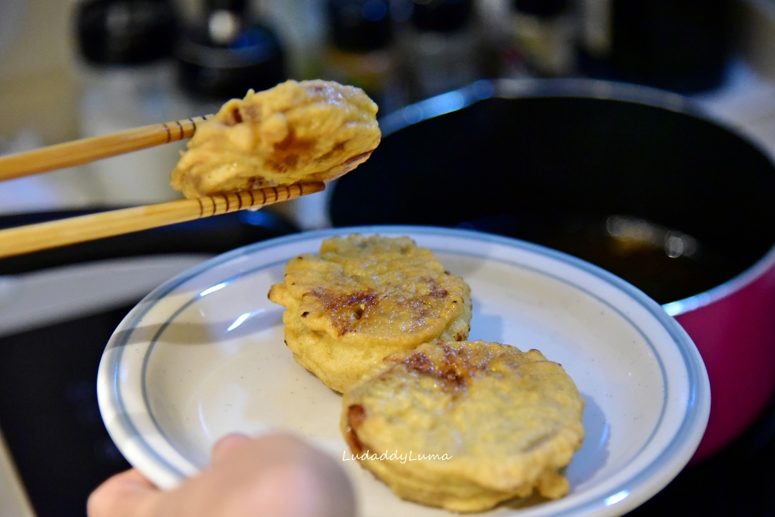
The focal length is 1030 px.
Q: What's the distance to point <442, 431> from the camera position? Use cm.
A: 29.2
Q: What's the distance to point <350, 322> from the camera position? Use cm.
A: 32.6
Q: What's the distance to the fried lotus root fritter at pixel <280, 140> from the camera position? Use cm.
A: 31.1
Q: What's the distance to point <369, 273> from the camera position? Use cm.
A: 35.1
